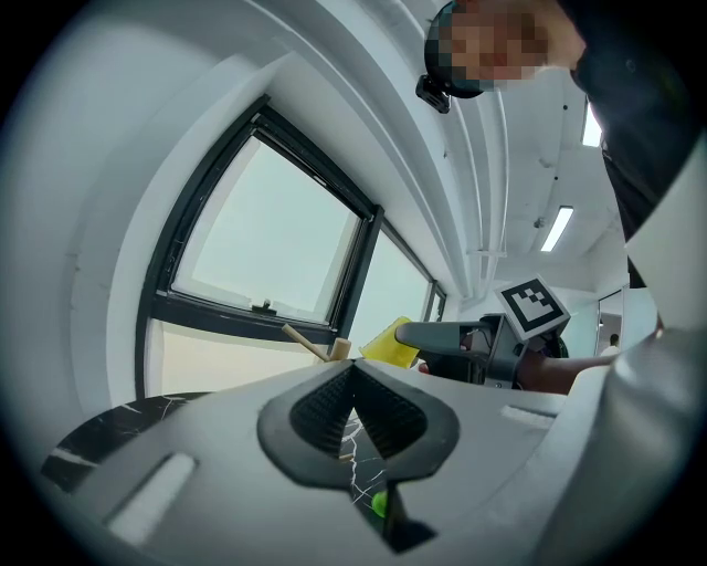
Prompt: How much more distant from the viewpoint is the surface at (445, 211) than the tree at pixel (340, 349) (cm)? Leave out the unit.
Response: 103.2

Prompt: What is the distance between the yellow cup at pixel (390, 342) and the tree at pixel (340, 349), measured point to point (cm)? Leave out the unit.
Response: 6.4

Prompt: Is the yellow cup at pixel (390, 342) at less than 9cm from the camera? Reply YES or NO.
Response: NO

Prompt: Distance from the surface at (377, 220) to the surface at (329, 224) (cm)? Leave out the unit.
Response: 33.8

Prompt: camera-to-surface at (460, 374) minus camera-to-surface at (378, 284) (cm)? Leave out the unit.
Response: -115.3

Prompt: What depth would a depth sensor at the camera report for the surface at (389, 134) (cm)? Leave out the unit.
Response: 70.5

